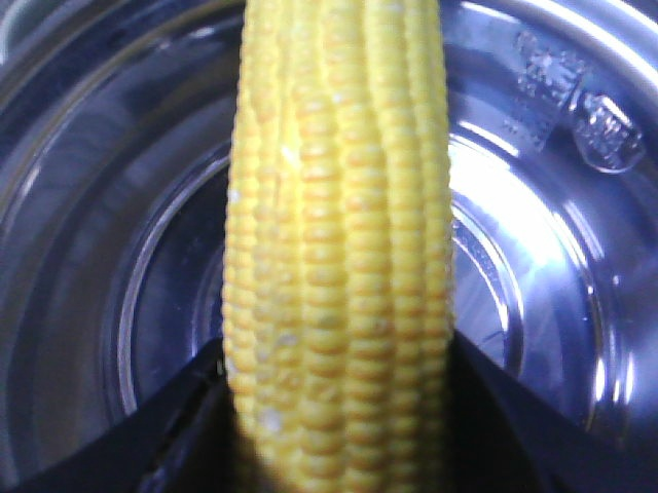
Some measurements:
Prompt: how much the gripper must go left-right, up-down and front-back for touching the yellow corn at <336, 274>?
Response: 0.1 cm to the left, 3.6 cm up, 2.4 cm back

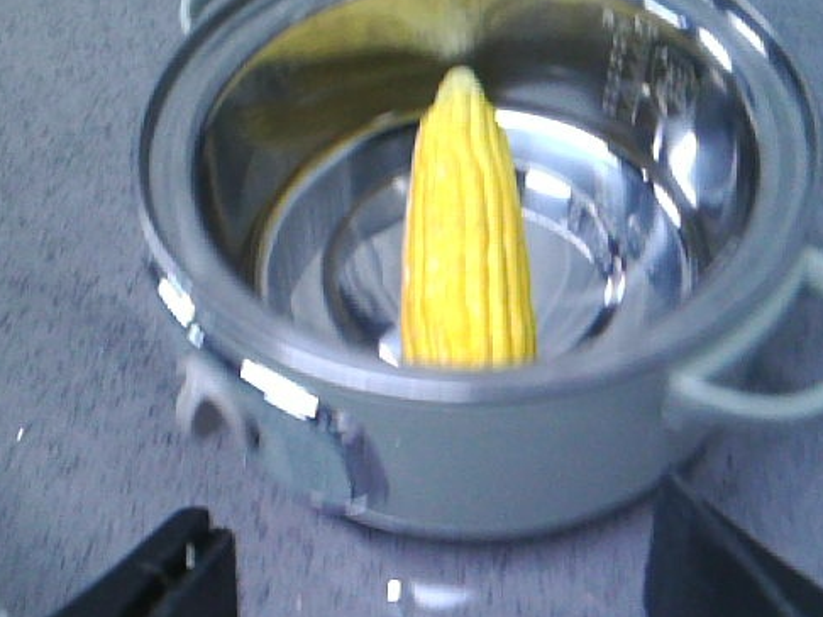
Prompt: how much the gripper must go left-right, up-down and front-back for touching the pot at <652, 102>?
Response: 9.4 cm to the right, 3.8 cm up, 27.0 cm forward

